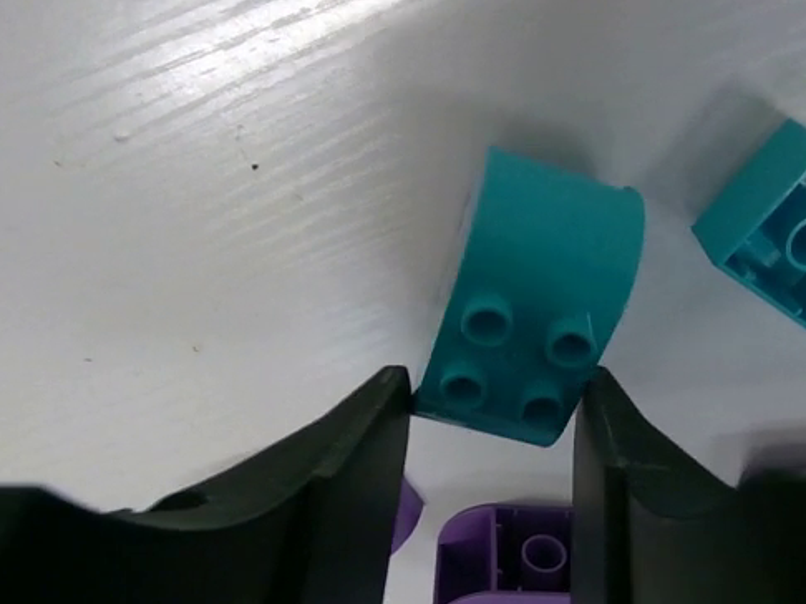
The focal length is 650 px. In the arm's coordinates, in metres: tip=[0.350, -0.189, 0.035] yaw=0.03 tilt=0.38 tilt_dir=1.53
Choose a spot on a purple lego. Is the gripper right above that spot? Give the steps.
Purple lego: at (503, 574)
Where the gripper would land: (471, 384)
Offset right in the image ≈ 0.009 m
Offset up in the image ≈ -0.068 m
Image right, in the arm's axes = (cos(yaw), sin(yaw)) = (cos(0.03), sin(0.03)) = (1.000, 0.030)
Image up, in the arm's axes = (-sin(yaw), cos(yaw)) = (-0.030, 1.000)
Move = offset right × image right + offset up × image up = 0.009 × (1.000, 0.030) + (-0.068) × (-0.030, 1.000) = (0.011, -0.068) m
Target = tip + move = (0.350, -0.189) + (0.011, -0.068) = (0.361, -0.257) m
Distance to move = √(0.011² + (-0.068)²) = 0.069 m
Lined up (within 0.02 m)? 0.069 ≥ 0.02, so no
